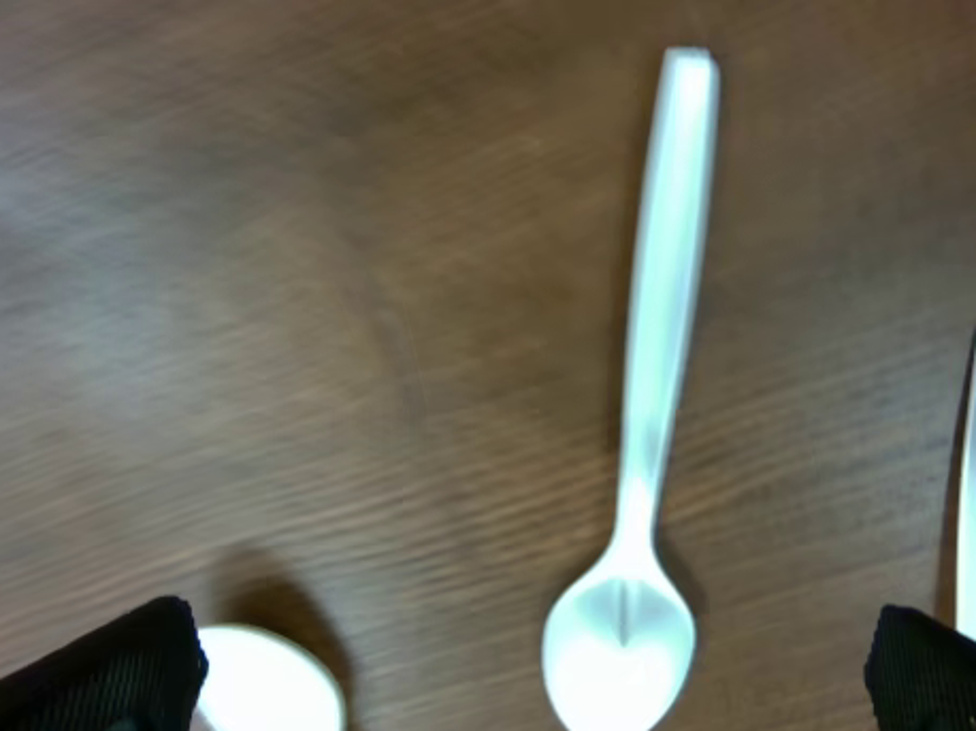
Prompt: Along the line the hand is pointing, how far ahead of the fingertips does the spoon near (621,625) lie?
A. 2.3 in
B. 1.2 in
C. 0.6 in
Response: A

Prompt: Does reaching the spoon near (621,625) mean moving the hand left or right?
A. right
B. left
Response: A

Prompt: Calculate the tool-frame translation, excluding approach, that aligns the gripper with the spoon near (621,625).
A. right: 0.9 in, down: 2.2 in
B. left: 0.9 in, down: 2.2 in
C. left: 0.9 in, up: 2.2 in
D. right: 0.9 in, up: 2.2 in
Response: A

